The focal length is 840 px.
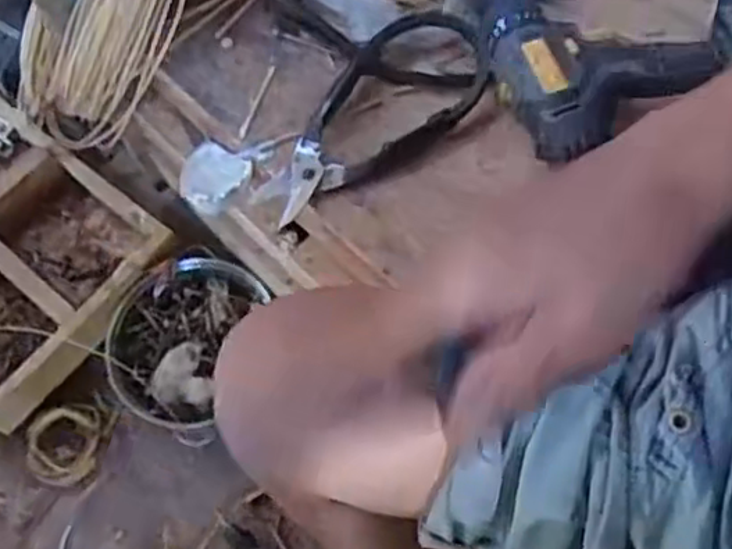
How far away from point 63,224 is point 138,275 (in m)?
0.14

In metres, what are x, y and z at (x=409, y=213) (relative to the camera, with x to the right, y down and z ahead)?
(0.033, -0.047, 0.629)

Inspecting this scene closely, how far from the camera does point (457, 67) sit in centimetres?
66.1

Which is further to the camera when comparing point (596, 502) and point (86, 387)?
point (86, 387)

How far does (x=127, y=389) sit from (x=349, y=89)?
371 millimetres

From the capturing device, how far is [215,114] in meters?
0.66

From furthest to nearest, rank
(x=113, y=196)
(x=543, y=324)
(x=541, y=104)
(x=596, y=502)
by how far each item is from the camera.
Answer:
1. (x=113, y=196)
2. (x=541, y=104)
3. (x=596, y=502)
4. (x=543, y=324)

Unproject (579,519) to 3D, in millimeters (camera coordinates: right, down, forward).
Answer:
(105, 119, 415)

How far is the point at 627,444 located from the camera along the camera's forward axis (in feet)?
1.34

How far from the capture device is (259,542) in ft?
2.62

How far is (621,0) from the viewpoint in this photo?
2.226 feet

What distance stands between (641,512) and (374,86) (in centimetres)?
38.2

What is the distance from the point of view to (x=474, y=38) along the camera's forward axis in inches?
25.95

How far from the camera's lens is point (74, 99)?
28.73 inches

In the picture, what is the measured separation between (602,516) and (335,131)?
0.36 m

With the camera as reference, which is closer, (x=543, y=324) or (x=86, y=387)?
(x=543, y=324)

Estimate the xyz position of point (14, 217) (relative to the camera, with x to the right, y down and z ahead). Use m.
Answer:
(-0.384, -0.063, 0.922)

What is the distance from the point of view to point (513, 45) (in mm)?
612

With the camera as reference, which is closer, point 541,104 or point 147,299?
point 541,104

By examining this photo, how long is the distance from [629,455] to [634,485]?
0.01 meters

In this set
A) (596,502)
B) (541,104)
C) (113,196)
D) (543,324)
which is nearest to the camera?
(543,324)

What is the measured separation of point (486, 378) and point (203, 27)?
0.51 metres

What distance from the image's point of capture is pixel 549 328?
261mm
